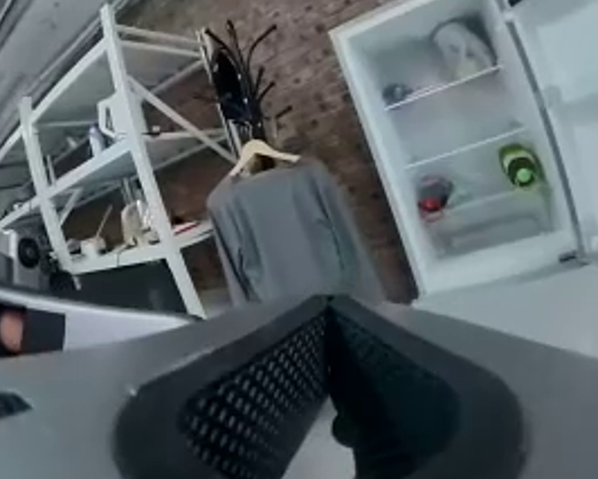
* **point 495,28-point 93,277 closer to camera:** Point 495,28.
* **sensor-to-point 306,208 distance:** 3.8 feet.
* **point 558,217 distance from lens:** 2.8 feet.
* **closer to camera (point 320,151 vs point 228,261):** Point 228,261.
